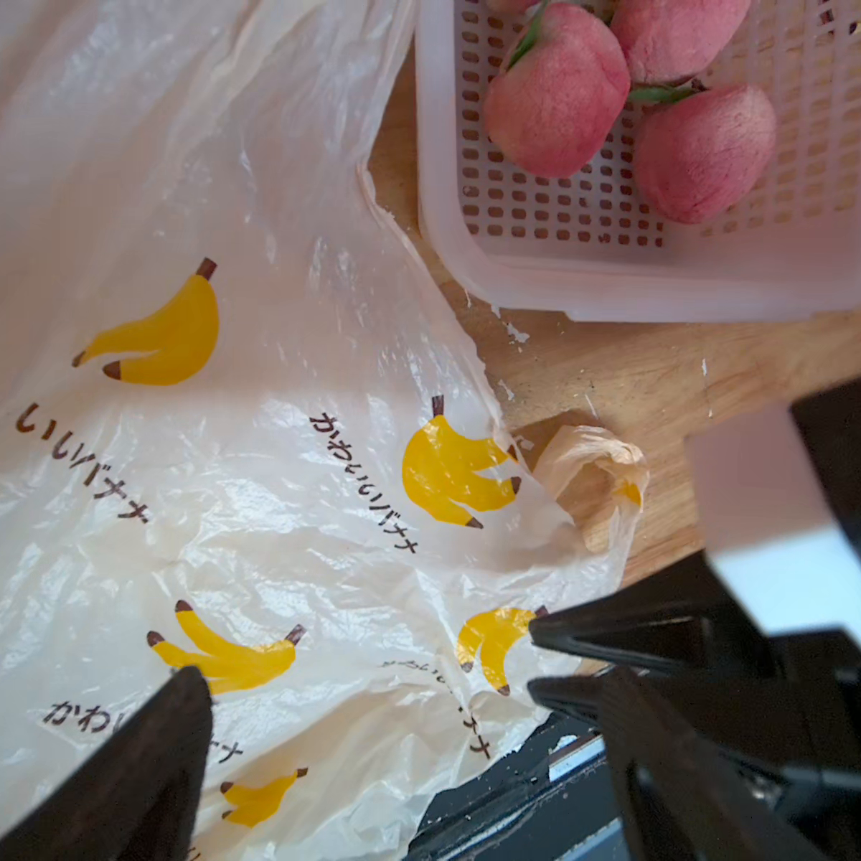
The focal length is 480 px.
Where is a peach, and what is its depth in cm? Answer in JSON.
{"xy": [561, 87], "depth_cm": 22.6}
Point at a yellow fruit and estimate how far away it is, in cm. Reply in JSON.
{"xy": [446, 458], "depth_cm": 25.5}
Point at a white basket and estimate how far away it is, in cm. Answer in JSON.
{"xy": [565, 246], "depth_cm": 29.6}
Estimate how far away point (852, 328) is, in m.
0.417
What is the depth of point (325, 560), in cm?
24.4
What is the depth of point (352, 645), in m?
0.266
